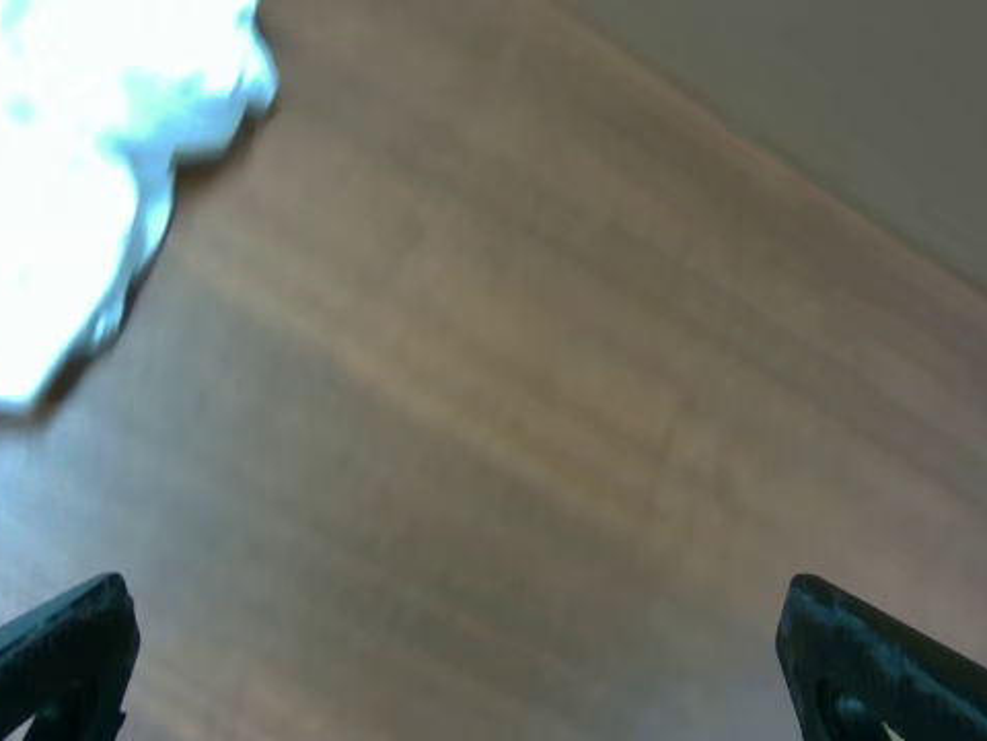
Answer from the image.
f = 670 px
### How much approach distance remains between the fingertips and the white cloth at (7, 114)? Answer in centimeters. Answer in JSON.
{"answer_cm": 19.1}

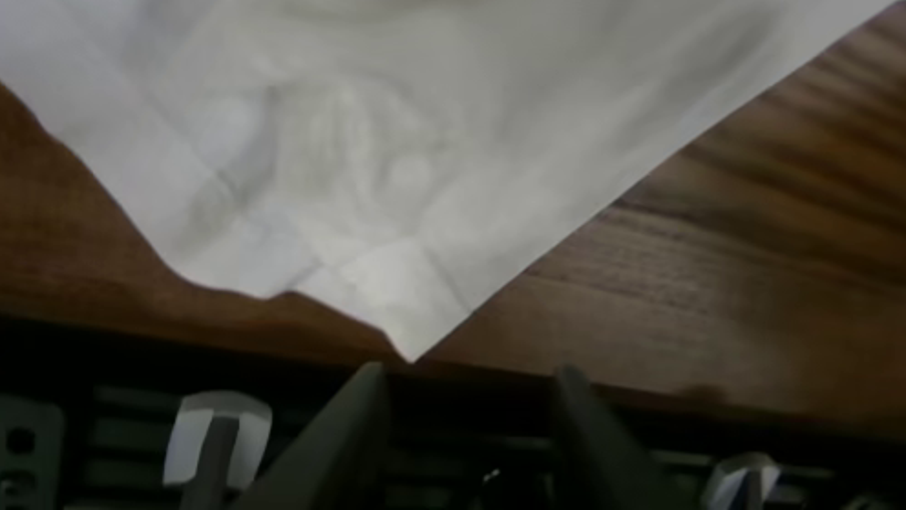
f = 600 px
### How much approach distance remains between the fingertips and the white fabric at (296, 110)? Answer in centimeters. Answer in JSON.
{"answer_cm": 6.5}

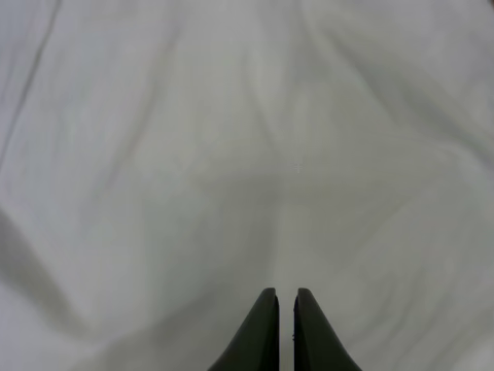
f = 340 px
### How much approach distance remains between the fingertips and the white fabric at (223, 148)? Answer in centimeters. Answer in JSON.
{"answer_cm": 9.1}

